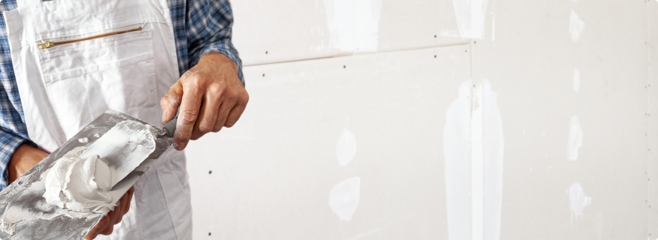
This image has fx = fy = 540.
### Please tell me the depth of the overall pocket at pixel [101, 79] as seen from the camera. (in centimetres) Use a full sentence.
The estimated depth of the overall pocket at pixel [101, 79] from the camera is 85.0 cm.

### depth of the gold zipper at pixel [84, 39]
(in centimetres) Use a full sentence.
Looking through the camera, the gold zipper at pixel [84, 39] is about 83.4 cm away.

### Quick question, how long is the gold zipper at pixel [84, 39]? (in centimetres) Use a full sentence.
Taking its longest dimension, the gold zipper at pixel [84, 39] measures about 15.7 cm.

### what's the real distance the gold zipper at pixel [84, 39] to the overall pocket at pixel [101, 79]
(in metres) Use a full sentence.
Between the gold zipper at pixel [84, 39] and the overall pocket at pixel [101, 79], the distance is 0.066 m.

